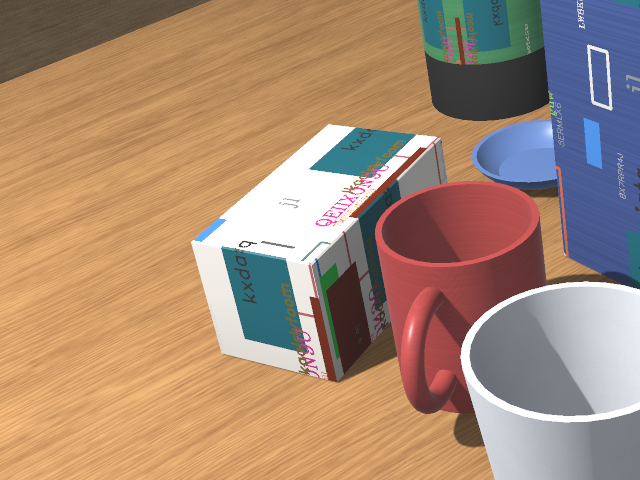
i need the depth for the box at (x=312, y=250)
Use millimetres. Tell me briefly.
566 millimetres, roughly.
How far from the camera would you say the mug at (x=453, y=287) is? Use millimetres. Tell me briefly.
Its depth is about 519 millimetres.
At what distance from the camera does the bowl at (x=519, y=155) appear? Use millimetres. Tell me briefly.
Looks like 743 millimetres.
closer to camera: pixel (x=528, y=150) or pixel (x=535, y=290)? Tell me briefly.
Pixel (x=535, y=290).
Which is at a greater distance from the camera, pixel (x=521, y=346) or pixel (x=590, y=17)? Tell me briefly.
Looks like pixel (x=590, y=17).
